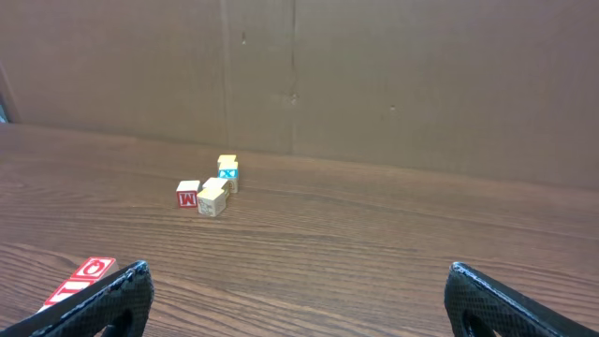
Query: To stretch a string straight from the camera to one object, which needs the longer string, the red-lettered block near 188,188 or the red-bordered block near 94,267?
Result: The red-lettered block
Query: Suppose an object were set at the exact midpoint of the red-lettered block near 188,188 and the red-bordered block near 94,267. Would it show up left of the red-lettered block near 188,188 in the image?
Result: Yes
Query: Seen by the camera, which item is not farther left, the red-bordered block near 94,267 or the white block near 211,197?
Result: The white block
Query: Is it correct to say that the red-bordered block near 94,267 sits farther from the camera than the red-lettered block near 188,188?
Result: No
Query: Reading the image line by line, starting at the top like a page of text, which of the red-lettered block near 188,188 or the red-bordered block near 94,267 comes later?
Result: The red-bordered block
